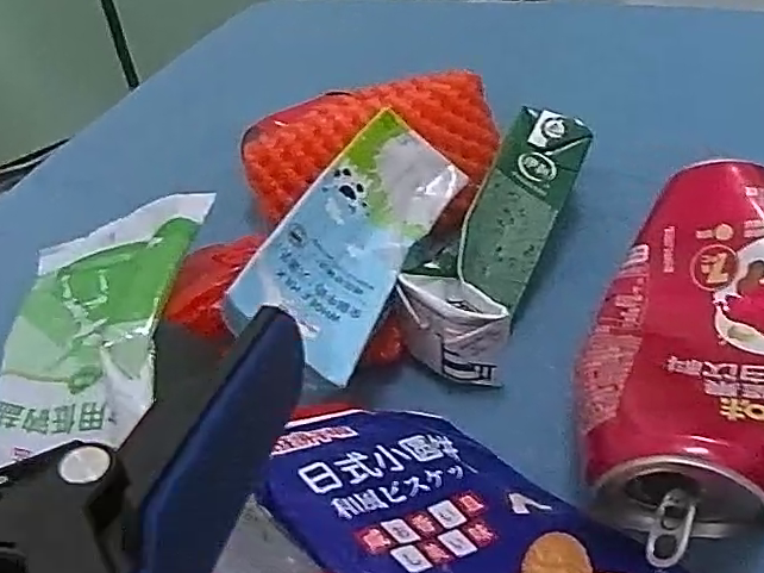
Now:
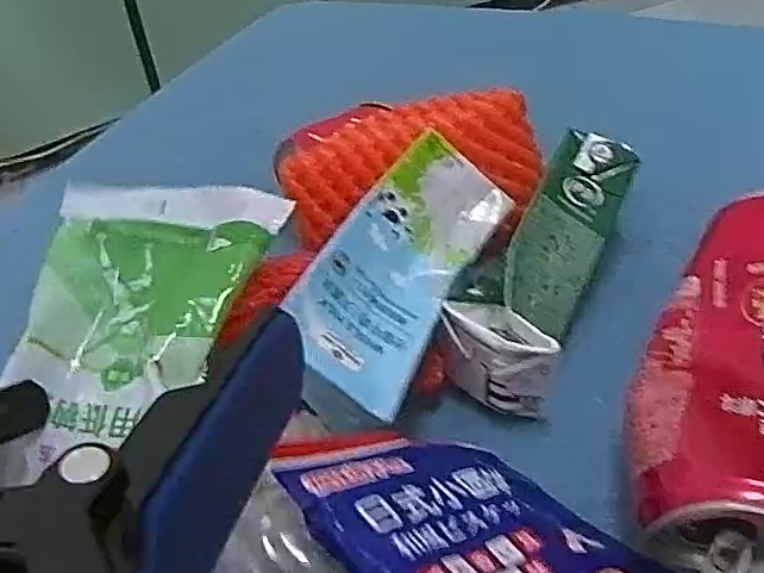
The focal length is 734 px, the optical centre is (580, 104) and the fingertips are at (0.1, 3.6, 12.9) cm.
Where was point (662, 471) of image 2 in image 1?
[605, 429]
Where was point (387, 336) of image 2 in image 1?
[343, 306]
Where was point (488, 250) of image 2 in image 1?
[443, 224]
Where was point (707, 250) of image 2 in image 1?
[657, 219]
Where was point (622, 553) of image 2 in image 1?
[572, 516]
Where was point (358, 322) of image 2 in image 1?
[314, 292]
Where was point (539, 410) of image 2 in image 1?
[494, 378]
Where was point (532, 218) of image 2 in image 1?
[487, 193]
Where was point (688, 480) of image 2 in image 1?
[631, 438]
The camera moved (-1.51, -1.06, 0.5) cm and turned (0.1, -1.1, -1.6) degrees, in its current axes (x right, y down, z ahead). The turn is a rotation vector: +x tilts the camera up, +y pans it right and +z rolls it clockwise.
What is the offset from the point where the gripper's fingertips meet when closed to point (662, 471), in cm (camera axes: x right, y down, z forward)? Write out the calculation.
Match in image 1: (605, 429)
Lens distortion: too large to triangulate
Estimated depth ≈ 18.7 cm
Right of the camera ≈ 2.3 cm
Down from the camera ≈ 10.3 cm
Offset = (right, down, depth) − fingertips = (2.3, 10.3, 18.7) − (0.1, 3.6, 12.9) = (2.2, 6.7, 5.8) cm
Is that point where the fingertips would close? no
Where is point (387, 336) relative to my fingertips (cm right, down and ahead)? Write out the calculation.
Match in image 1: (343, 306)
Lens distortion: too large to triangulate
Estimated depth ≈ 23.3 cm
Right of the camera ≈ -6.5 cm
Down from the camera ≈ 7.8 cm
Offset = (right, down, depth) − fingertips = (-6.5, 7.8, 23.3) − (0.1, 3.6, 12.9) = (-6.6, 4.2, 10.4) cm
Is that point where the fingertips would close? no
